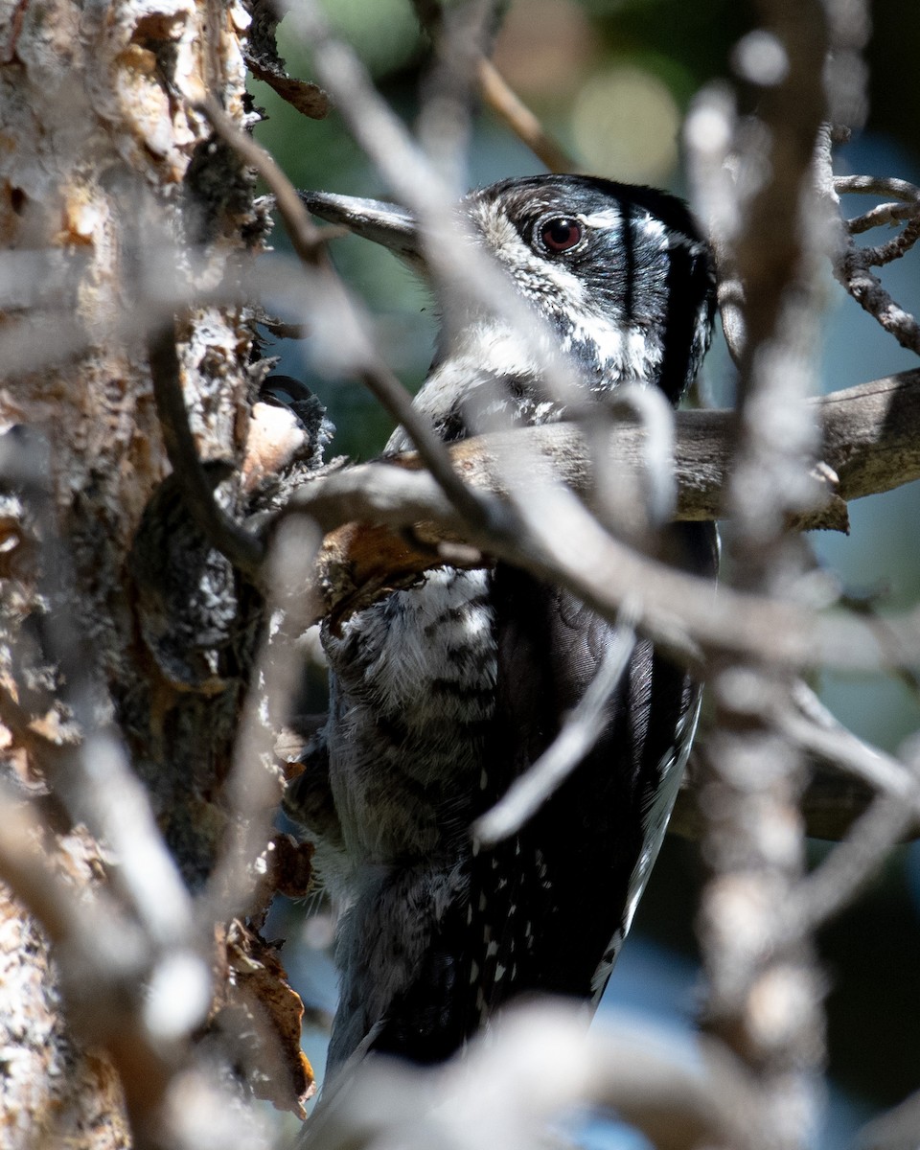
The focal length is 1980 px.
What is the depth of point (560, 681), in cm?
29.1
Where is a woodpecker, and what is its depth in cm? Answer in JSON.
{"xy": [506, 657], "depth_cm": 29.3}
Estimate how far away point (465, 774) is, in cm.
30.2
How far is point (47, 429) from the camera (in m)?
0.221
